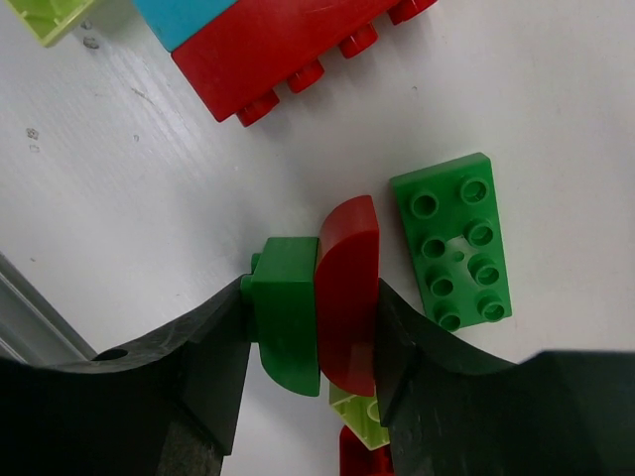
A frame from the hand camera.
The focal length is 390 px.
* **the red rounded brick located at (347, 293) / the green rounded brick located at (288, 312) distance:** 2.0 centimetres
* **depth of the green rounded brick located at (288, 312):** 12.1 centimetres
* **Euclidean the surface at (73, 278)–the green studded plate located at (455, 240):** 14.7 centimetres
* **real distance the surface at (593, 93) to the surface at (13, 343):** 24.9 centimetres
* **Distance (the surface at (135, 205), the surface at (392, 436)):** 11.3 centimetres
